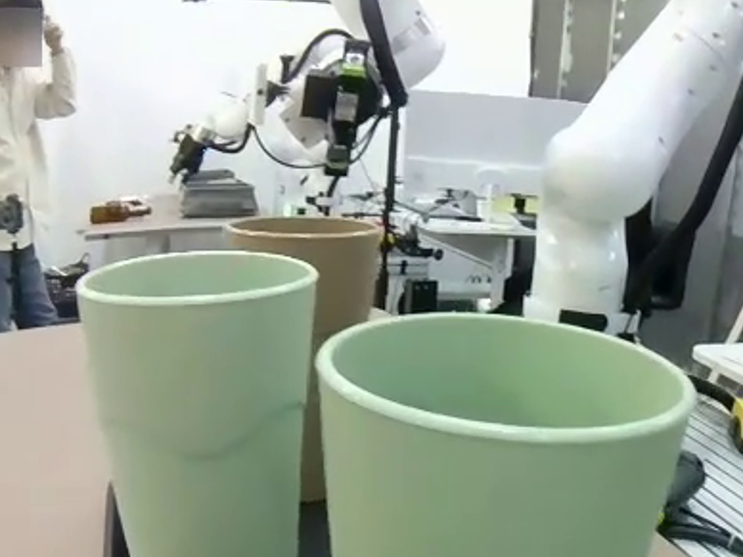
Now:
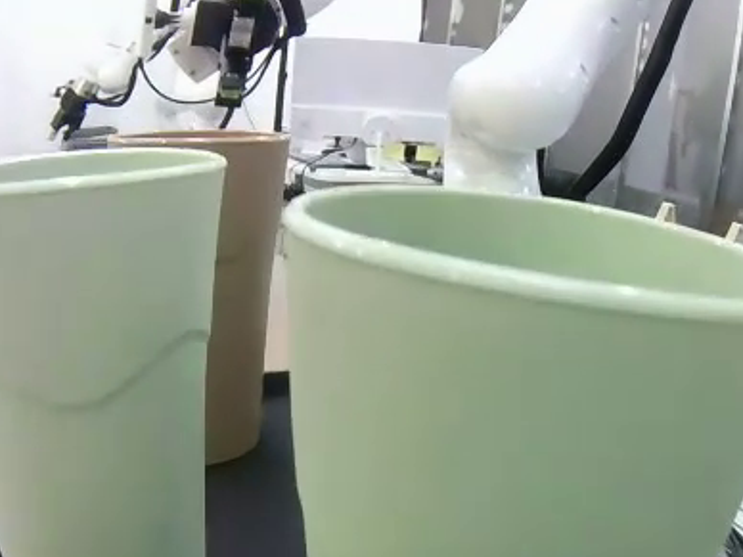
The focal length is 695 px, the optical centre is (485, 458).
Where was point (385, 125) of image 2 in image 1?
[495, 178]
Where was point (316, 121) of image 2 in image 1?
[430, 173]
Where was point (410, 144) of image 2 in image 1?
[519, 197]
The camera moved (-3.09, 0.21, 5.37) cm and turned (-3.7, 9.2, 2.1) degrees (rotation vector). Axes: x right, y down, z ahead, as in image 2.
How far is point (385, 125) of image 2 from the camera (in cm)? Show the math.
Same point in image 1: (495, 178)
Lens distortion: too large to triangulate
Estimated depth ≈ 206.1 cm
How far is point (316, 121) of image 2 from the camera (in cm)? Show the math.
Same point in image 1: (430, 173)
Lens distortion: too large to triangulate
Estimated depth ≈ 201.9 cm
